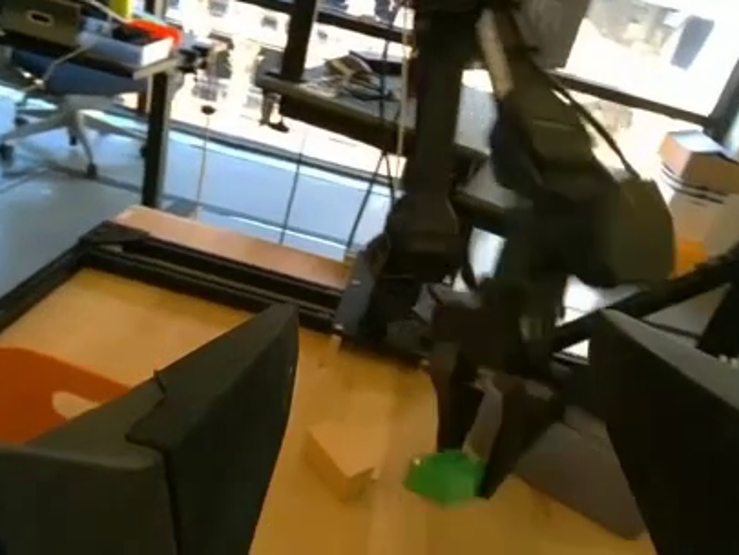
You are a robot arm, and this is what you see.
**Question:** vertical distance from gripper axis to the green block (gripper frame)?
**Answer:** About 25.4 cm down.

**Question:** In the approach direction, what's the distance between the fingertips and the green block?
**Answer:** 24.5 cm from the fingertips.

